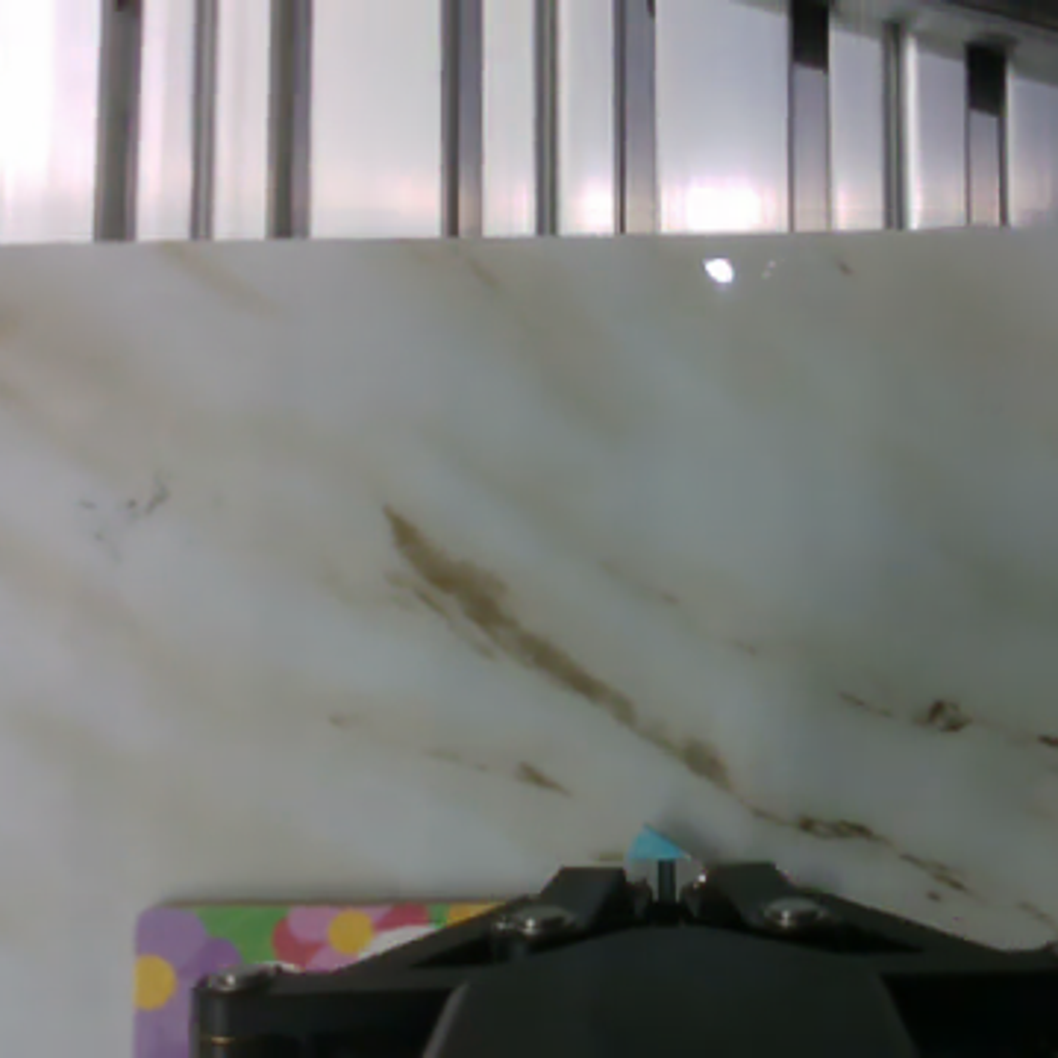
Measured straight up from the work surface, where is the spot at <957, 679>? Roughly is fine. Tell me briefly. Its height is 0 mm.
